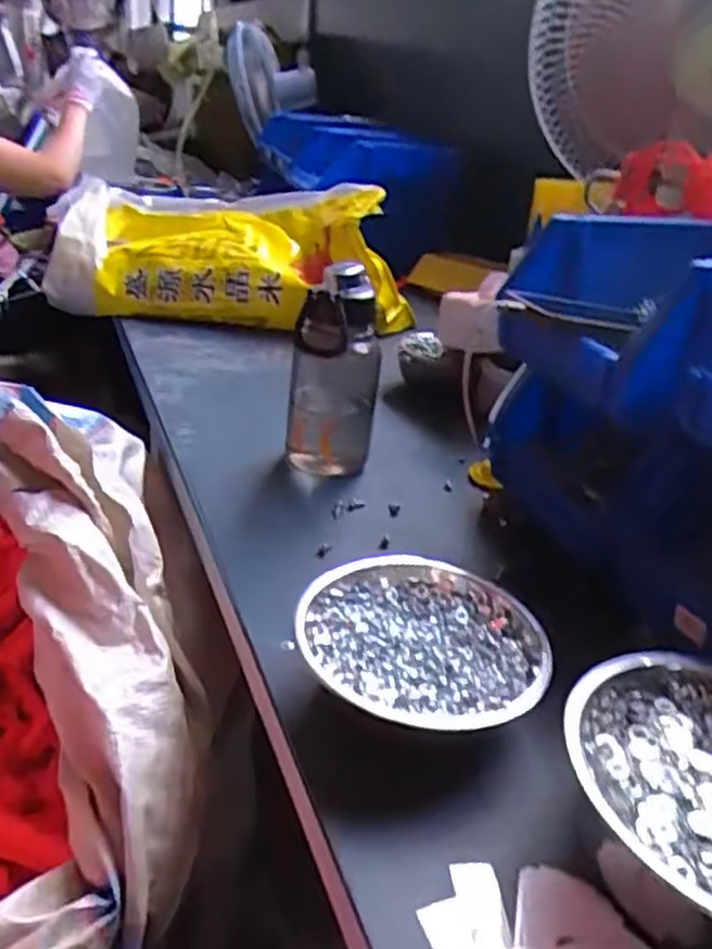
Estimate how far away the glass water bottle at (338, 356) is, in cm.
80.3
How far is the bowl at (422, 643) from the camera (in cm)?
52.5
